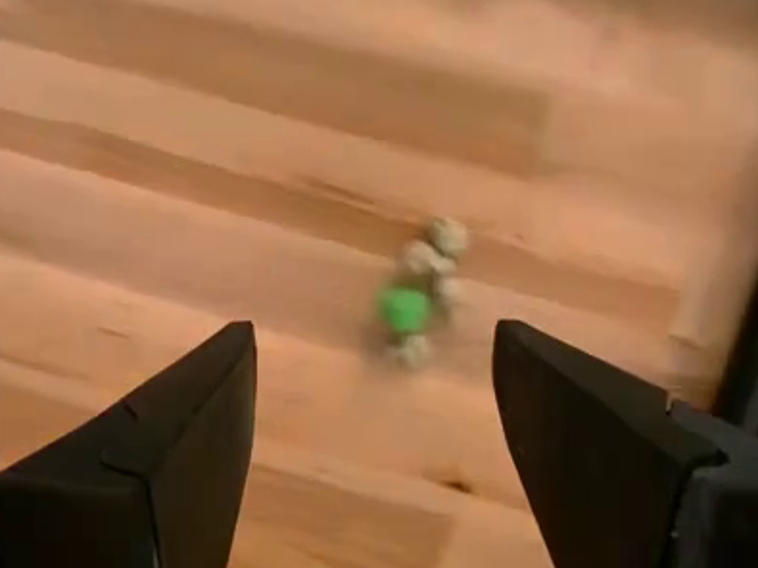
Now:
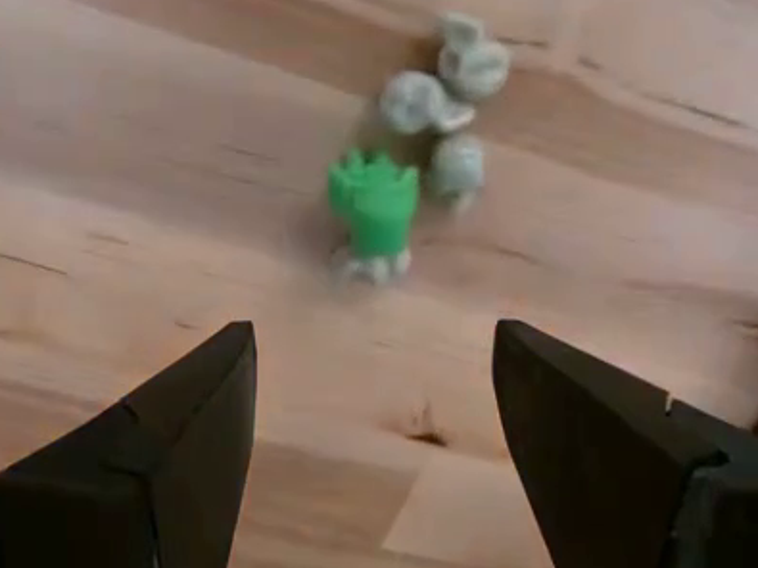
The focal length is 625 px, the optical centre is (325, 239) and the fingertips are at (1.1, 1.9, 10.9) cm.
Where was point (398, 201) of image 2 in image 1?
[413, 302]
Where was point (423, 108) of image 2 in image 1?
[426, 261]
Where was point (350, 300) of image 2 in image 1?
[395, 381]
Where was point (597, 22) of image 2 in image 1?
[517, 214]
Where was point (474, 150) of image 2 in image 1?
[458, 282]
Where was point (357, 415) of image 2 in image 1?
[403, 465]
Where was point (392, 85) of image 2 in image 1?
[407, 249]
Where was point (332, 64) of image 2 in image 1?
[374, 241]
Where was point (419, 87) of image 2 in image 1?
[422, 249]
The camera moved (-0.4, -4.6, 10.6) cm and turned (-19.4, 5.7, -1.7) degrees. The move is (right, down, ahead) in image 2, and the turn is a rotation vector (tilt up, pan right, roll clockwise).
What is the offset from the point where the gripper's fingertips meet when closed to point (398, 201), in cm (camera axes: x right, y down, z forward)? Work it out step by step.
In image 1: (413, 302)
Lens distortion: small
Corrected for the turn = (413, 302) rotated by (19.4, -5.7, 1.7) degrees = (352, 89)
Parallax in y = 89 - 201 = -112 px
Pixels from centre = 89 - 239 = -150 px
Depth = (focal length × move down - pixels from centre × move ahead) / parallax = (625 × (-4.6) - (-150) × 10.6) / (-112) = (-2875 - (-1590)) / (-112) = -1285 / (-112) = 11.5 cm
Right of the camera = (x - centre x) × depth / focal length = (398 - 325) × 11.5 / 625 = 1.3 cm
Down from the camera = (y - centre y) × depth / focal length = (201 - 239) × 11.5 / 625 = -0.7 cm
Offset = (right, down, depth) - fingertips = (1.3, -0.7, 11.5) - (1.1, 1.9, 10.9) = (0.2, -2.6, 0.6) cm
Between the fingers? no
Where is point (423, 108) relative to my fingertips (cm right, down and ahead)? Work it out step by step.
In image 1: (426, 261)
Lens distortion: small
Corrected for the turn = (426, 261) rotated by (19.4, -5.7, 1.7) degrees = (368, 46)
Parallax in y = 46 - 108 = -62 px
Pixels from centre = 46 - 239 = -193 px
Depth = (focal length × move down - pixels from centre × move ahead) / parallax = (625 × (-4.6) - (-193) × 10.6) / (-62) = (-2875 - (-2045.8)) / (-62) = -829.2 / (-62) = 13.4 cm
Right of the camera = (x - centre x) × depth / focal length = (423 - 325) × 13.4 / 625 = 2.1 cm
Down from the camera = (y - centre y) × depth / focal length = (108 - 239) × 13.4 / 625 = -2.8 cm
Offset = (right, down, depth) - fingertips = (2.1, -2.8, 13.4) - (1.1, 1.9, 10.9) = (1.0, -4.7, 2.5) cm
Between the fingers? no
